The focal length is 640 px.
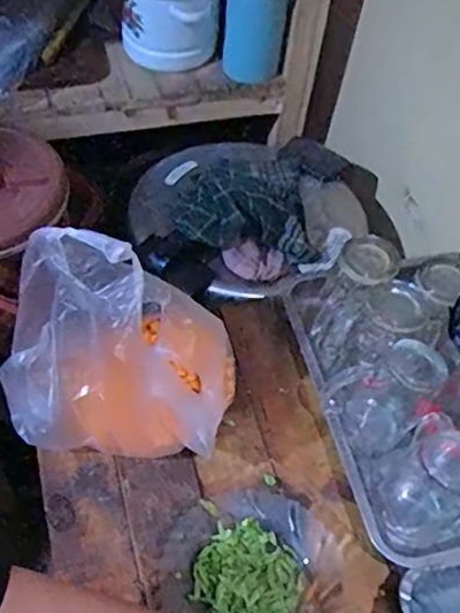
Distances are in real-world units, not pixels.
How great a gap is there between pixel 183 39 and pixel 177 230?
479mm

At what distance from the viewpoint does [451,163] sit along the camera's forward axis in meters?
1.053

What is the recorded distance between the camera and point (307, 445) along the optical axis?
0.742 m

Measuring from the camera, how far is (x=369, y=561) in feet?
2.203

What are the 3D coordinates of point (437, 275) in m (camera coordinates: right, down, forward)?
(0.229, -0.029, 0.761)

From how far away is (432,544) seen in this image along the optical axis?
2.208 ft

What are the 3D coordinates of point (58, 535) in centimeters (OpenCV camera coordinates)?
(-18.2, 24.4, 64.2)

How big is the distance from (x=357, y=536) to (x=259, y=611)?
146mm

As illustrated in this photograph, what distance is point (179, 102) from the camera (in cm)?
123.4

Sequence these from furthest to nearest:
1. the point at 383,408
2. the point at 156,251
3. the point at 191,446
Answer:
the point at 156,251
the point at 383,408
the point at 191,446

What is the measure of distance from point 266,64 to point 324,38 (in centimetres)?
10.8

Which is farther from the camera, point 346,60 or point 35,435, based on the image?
point 346,60

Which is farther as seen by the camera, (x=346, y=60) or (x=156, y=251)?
(x=346, y=60)

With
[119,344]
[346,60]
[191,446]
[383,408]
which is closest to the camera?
[119,344]

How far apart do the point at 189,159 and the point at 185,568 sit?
2.241 feet

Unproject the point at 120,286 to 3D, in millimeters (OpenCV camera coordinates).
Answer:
(-101, -15, 583)

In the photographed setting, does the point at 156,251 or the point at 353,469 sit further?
the point at 156,251

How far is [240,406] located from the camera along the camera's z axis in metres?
0.764

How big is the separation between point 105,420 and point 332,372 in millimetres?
292

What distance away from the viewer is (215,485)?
0.695m

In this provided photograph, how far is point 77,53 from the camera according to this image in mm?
1305

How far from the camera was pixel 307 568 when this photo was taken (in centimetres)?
64.7

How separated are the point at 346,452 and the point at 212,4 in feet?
2.781
